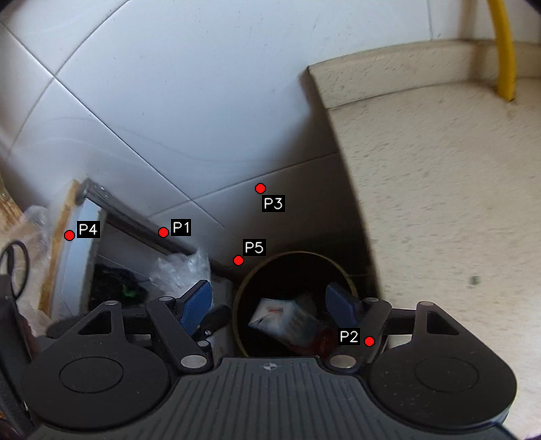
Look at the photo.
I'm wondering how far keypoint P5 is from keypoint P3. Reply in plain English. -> From keypoint P3 to keypoint P5 it is 22.5 centimetres.
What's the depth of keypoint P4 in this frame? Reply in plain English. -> Keypoint P4 sits 22.0 centimetres from the camera.
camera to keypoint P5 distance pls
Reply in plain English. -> By my estimate, keypoint P5 is 50.5 centimetres from the camera.
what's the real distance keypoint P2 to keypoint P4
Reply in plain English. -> Going straight from keypoint P2 to keypoint P4 covers 30.4 centimetres.
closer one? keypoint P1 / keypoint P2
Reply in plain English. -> Of keypoint P1 and keypoint P2, the lower depth value goes to keypoint P2.
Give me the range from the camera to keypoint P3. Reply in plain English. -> Keypoint P3 sits 31.7 centimetres from the camera.
